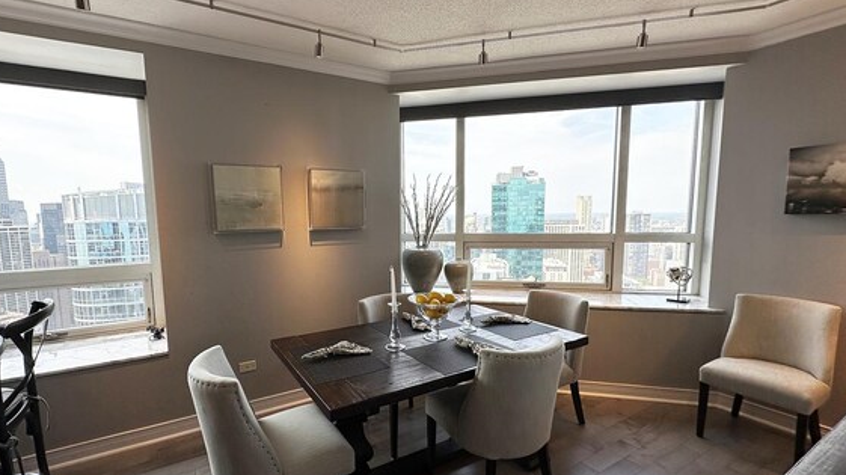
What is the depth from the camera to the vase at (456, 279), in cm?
311.6
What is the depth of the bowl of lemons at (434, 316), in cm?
218.3
